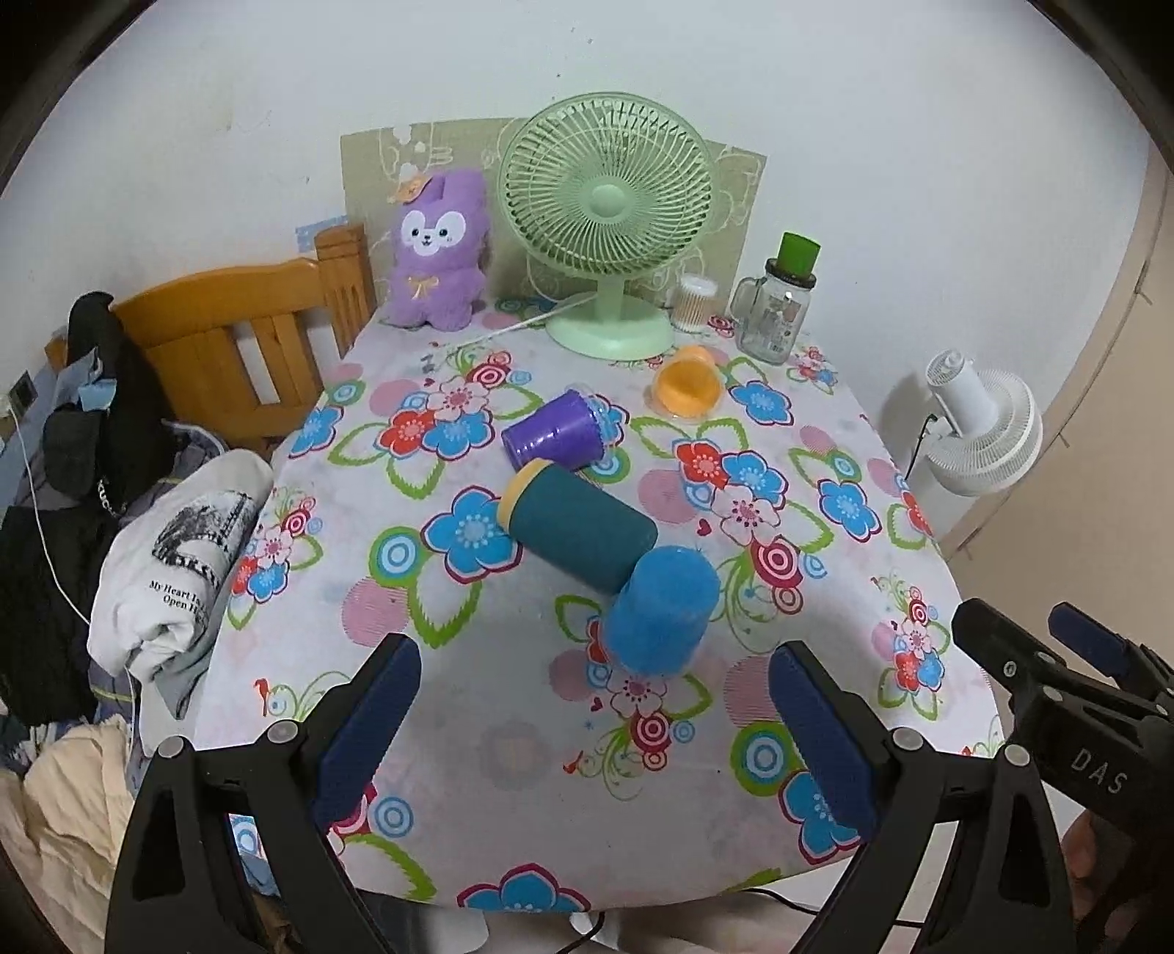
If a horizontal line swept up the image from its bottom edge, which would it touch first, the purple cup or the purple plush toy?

The purple cup.

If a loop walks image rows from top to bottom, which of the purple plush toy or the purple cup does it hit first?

The purple plush toy.

